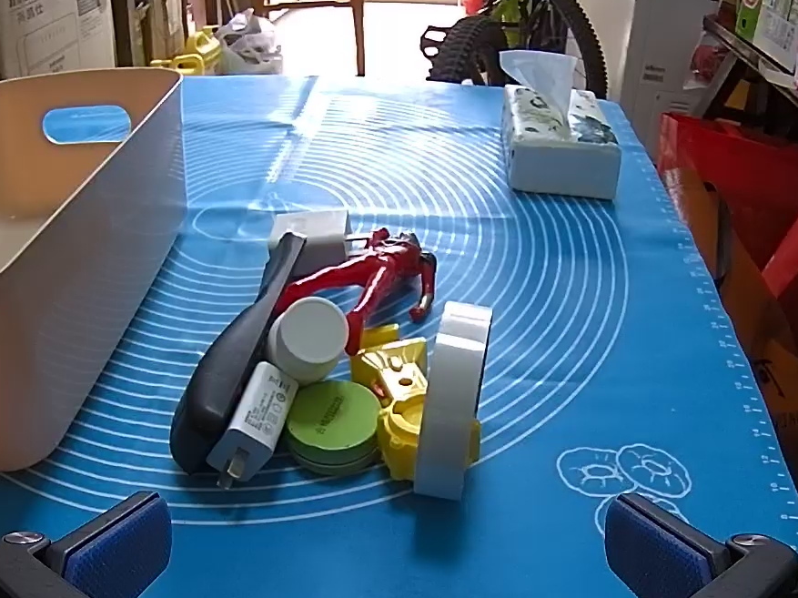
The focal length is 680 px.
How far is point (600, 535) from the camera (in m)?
0.293
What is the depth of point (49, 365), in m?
0.290
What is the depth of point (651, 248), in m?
0.482
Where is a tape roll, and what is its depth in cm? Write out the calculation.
Pixel: (459, 350)
Endpoints: (436, 497), (465, 304)
Apparent size = √((465 - 436)² + (497 - 304)²) = 195 px
Real size ≈ 8.0 cm
Depth = focal length · real size / apparent size = 680 · 8.0 / 195 = 27.9 cm
